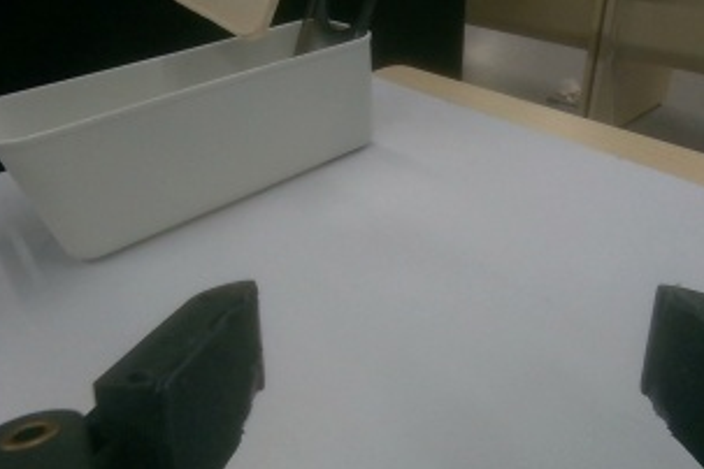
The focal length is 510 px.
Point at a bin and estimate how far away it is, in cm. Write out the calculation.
Pixel: (180, 124)
Edges: (19, 184), (371, 95)
Apparent size = sqrt((371 - 19)**2 + (184 - 95)**2) = 363 px
True size ~ 25.6 cm
Distance from the camera = focal length * true size / apparent size = 510 * 25.6 / 363 = 36.0 cm
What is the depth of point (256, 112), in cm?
36.8
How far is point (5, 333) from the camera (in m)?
0.297
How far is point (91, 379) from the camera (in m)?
0.268
